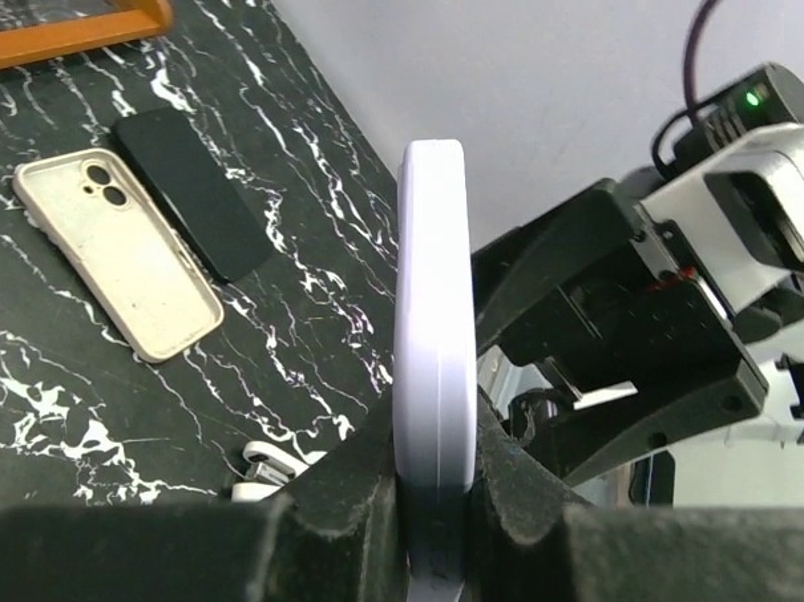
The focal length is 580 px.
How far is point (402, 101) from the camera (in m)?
0.724
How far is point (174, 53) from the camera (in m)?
0.509
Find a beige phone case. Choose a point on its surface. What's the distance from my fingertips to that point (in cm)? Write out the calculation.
Where the fingertips would meet: at (434, 393), depth ≈ 14.9 cm
Beige phone case: at (124, 249), depth ≈ 40.3 cm
Forward = object depth − fingertip depth = 40.3 − 14.9 = 25.4 cm
Right of the fingertips ≈ -22.3 cm
Down from the fingertips ≈ -7.1 cm
Total distance = √(forward² + right² + down²) = √(25.4² + (-22.3)² + (-7.1)²) = 34.5 cm
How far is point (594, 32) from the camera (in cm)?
62.1
